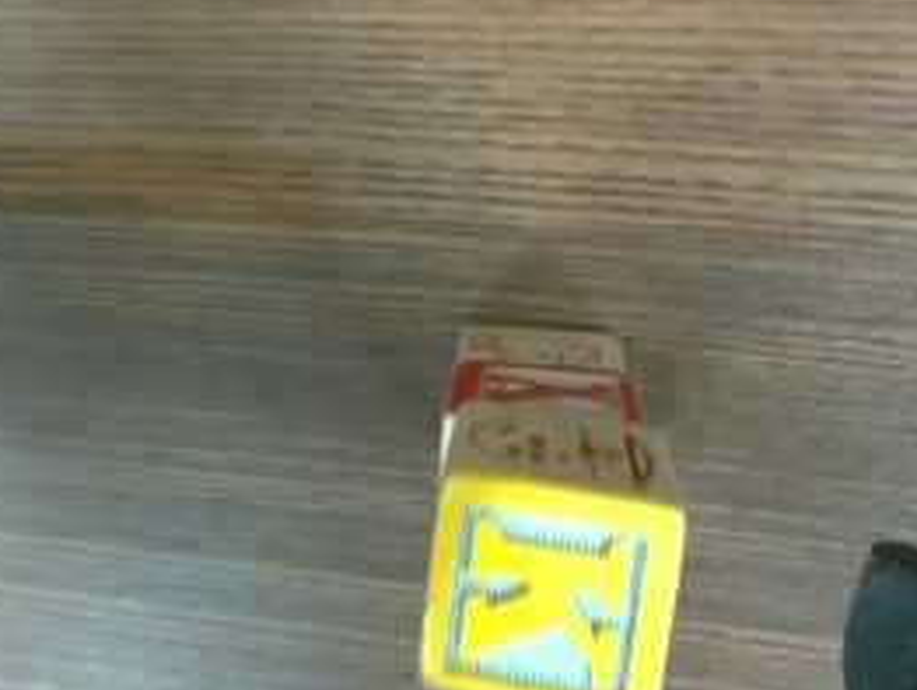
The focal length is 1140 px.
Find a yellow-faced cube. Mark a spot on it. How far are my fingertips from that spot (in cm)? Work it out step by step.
Where the fingertips would meet: at (298, 597), depth ≈ 9.5 cm
Yellow-faced cube: at (558, 562), depth ≈ 13.9 cm
Ahead = object depth − fingertip depth = 13.9 − 9.5 = 4.4 cm
Right of the fingertips ≈ 3.2 cm
Down from the fingertips ≈ 1.2 cm
Total distance = √(ahead² + right² + down²) = √(4.4² + 3.2² + 1.2²) = 5.6 cm
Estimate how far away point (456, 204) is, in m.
0.23
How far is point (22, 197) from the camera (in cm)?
24.8
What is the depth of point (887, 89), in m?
0.21
